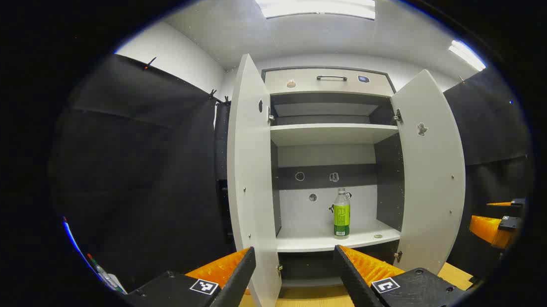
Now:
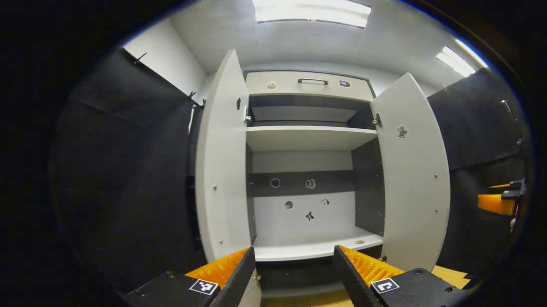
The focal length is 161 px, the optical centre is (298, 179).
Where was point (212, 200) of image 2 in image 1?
moved
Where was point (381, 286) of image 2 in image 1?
on the gripper
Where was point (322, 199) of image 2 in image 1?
[345, 192]
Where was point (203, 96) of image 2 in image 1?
[225, 92]
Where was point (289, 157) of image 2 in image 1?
[310, 149]
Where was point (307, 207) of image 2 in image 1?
[331, 200]
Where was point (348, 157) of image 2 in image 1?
[371, 150]
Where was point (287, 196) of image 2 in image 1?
[311, 189]
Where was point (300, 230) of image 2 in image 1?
[323, 222]
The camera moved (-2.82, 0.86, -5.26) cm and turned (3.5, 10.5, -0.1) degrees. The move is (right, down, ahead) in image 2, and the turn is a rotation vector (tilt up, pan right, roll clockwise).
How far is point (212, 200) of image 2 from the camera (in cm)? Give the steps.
Match in image 1: it moved, so can't triangulate
Depth by eye ≈ 20.6 cm
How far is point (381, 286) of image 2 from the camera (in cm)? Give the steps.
Match in image 1: it moves with the camera, so can't triangulate
Depth by eye ≈ 6.1 cm
